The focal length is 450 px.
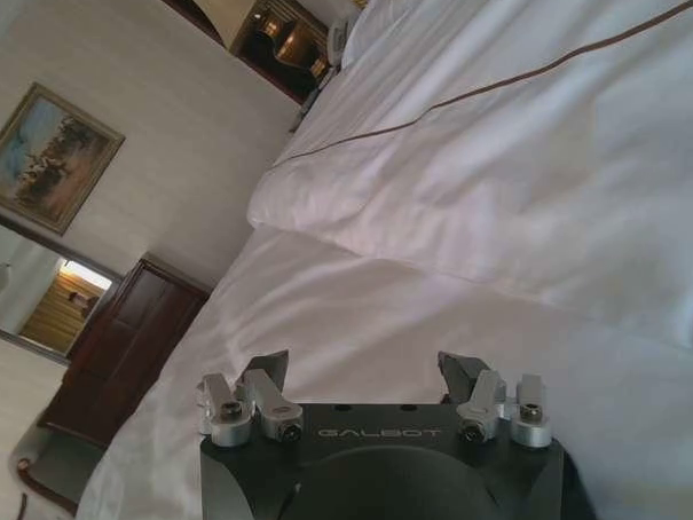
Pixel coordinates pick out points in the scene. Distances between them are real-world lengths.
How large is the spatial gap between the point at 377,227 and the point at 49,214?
10.097ft

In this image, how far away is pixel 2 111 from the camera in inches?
108.65

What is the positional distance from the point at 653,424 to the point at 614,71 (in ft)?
0.676

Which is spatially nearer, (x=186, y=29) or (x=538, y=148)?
(x=538, y=148)

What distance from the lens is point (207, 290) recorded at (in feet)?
10.507

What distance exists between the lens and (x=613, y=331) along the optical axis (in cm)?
24.2

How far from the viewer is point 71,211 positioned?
2.936m

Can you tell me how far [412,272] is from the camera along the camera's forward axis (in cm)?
47.2

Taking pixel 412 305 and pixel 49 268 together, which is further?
pixel 49 268

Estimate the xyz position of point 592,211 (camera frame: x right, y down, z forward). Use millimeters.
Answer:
(143, -28, 259)

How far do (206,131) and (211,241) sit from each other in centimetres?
78.6

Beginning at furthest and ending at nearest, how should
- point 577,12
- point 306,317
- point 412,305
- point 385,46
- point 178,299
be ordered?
point 178,299, point 385,46, point 306,317, point 412,305, point 577,12

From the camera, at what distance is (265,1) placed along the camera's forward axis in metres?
2.031

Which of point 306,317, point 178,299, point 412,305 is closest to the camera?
point 412,305

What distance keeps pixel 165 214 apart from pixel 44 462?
65.19 inches

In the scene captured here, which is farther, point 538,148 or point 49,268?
point 49,268

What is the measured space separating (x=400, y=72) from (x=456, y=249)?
1.187ft

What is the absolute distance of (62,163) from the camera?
2.894 meters

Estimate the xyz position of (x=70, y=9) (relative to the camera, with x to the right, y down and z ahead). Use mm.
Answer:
(-1763, -1601, 2838)

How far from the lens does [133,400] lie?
2.744 metres

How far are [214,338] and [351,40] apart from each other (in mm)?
1068

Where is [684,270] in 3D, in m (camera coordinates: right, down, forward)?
(0.158, 0.005, 0.208)

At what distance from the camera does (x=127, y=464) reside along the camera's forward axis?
103.8 centimetres
